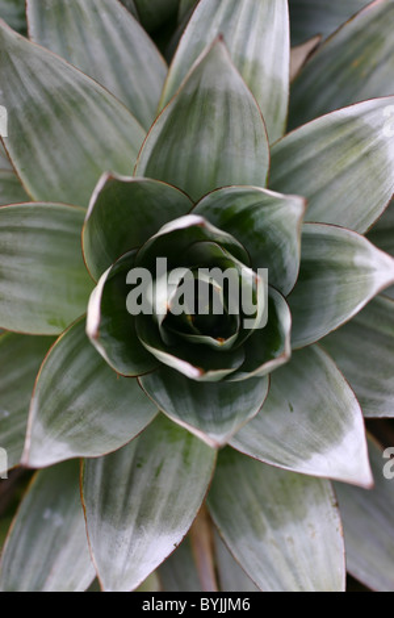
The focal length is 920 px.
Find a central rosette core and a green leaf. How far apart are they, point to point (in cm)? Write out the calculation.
Central rosette core: at (195, 295), depth ≈ 53.9 cm
Green leaf: at (143, 501), depth ≈ 54.0 cm
Gap in the image plane ≈ 12.4 cm
Depth gap = 54.0 − 53.9 = 0.1 cm
Distance = √(gap in the image plane² + depth gap²) = √(12.4² + 0.1²) = 12.4 cm
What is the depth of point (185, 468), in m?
0.55
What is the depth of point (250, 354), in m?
0.55
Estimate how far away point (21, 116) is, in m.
0.53
